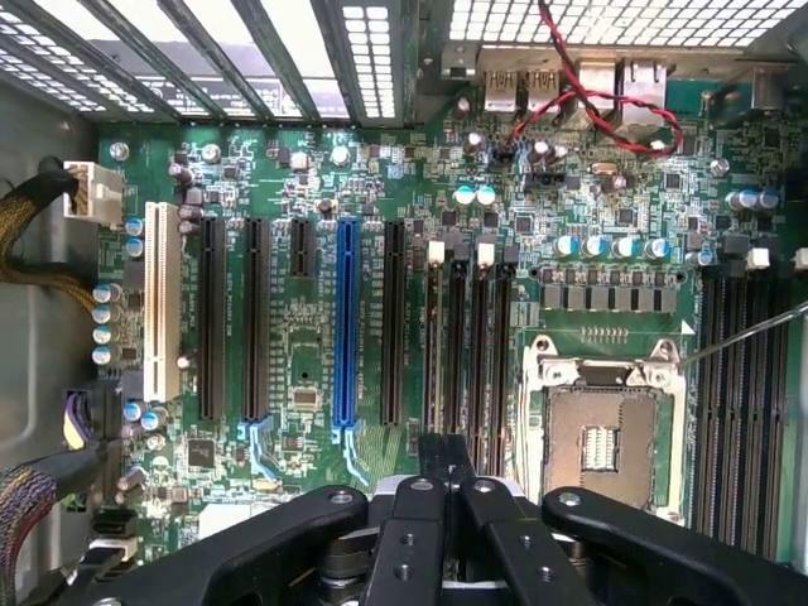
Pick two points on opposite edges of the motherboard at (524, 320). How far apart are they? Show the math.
Actual size ≈ 29.4 cm
Opposite edges: (98, 323), (755, 319)
Size in pixels = √((755 - 98)² + (323 - 319)²) = 657 px
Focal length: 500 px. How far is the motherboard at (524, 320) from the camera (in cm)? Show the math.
Distance from the camera = focal length · actual size / size in pixels = 500 · 29.4 / 657 = 22.4 cm
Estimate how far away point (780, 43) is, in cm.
18.0
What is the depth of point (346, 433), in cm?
21.4
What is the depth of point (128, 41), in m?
0.15
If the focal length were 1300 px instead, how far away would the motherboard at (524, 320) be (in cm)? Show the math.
Distance from the camera = focal length · actual size / size in pixels = 1300 · 29.4 / 657 = 58.2 cm
